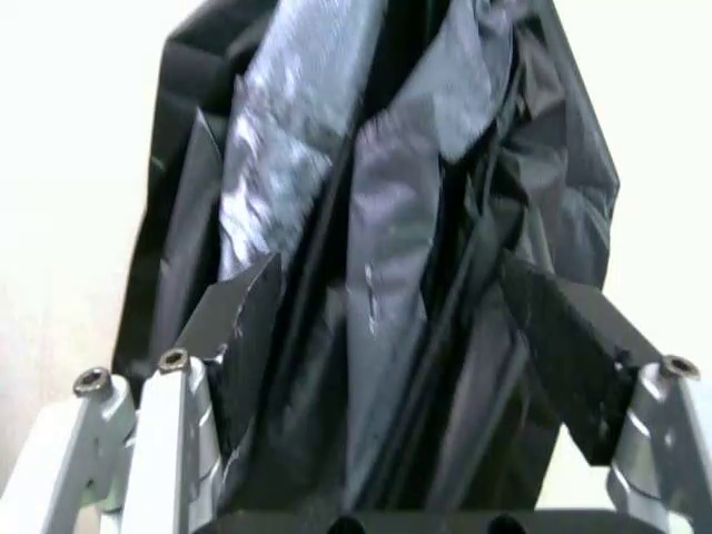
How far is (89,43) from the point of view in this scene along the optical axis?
0.270m

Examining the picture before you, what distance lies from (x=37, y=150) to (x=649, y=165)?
45.7 cm

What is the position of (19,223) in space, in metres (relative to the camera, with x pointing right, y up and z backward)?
(-0.281, 0.030, -0.301)

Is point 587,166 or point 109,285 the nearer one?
point 587,166

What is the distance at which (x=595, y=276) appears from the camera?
21.8 centimetres

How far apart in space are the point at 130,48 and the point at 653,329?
411mm

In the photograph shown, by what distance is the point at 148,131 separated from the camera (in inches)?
10.84

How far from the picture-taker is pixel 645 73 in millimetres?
230

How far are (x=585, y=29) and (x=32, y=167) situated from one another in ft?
1.380

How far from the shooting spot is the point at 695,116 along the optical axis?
230mm

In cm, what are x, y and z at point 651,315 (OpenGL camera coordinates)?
(21.1, -2.4, -25.2)

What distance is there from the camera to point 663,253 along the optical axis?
0.245 m

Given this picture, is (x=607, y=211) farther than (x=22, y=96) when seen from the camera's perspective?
No

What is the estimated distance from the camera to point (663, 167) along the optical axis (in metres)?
0.237

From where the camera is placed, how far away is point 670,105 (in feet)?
0.757

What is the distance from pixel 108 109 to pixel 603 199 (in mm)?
353

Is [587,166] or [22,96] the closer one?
[587,166]

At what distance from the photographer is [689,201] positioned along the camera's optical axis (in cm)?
23.8

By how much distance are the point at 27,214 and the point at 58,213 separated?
0.029 m

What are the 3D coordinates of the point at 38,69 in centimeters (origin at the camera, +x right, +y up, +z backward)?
(-24.5, 11.7, -27.8)

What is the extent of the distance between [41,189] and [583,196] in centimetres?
40.6
